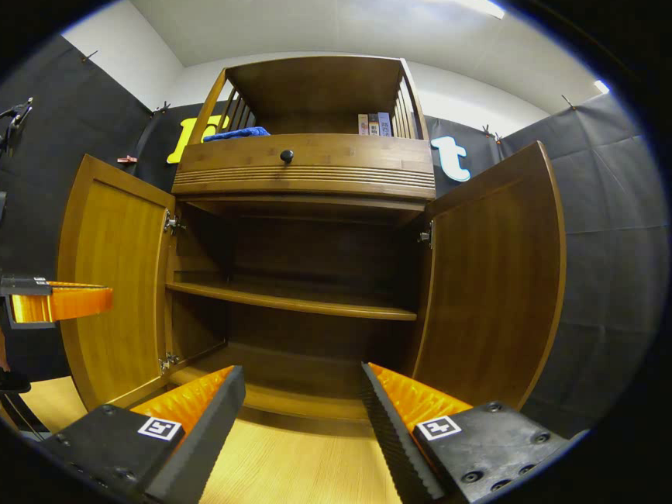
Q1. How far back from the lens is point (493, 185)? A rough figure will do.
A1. 26cm

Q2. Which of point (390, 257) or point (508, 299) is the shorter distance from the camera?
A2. Point (508, 299)

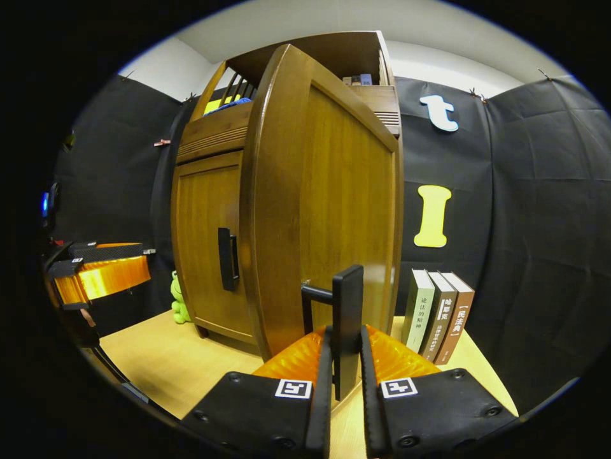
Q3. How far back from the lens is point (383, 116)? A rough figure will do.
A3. 32cm

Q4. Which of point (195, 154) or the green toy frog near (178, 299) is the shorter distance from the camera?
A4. Point (195, 154)

